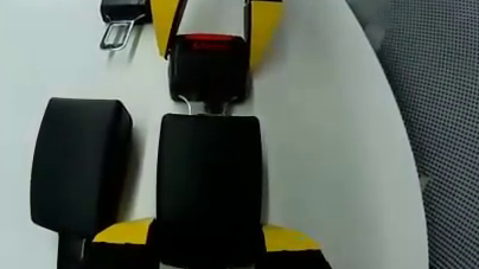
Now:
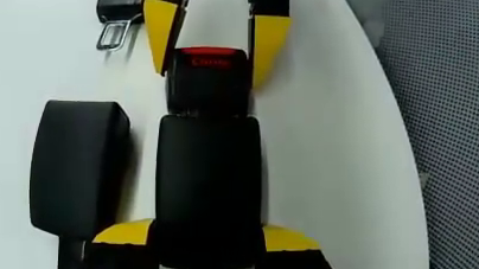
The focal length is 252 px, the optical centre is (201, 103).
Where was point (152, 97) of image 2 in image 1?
[154, 97]
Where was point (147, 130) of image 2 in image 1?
[149, 129]
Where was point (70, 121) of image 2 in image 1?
[72, 119]
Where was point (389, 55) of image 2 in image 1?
[390, 58]
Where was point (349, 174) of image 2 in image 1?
[349, 175]
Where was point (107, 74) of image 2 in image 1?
[110, 73]
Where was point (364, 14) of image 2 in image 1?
[365, 18]
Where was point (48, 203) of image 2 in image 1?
[48, 200]
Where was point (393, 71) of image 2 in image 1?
[393, 74]
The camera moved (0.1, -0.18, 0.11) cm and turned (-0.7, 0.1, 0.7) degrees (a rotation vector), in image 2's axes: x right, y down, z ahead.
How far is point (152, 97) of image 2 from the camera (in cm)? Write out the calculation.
In image 1: (154, 97)
Lens distortion: small
Corrected for the turn = (154, 97) rotated by (0.7, -0.1, -0.7) degrees = (153, 94)
Shift in y = 94 - 97 = -3 px, too small to triangulate
Depth ~ 16.8 cm
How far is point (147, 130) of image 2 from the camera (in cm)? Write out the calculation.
In image 1: (149, 129)
Lens distortion: small
Corrected for the turn = (149, 129) rotated by (0.7, -0.1, -0.7) degrees = (149, 127)
Shift in y = 127 - 130 = -3 px, too small to triangulate
Depth ~ 15.5 cm
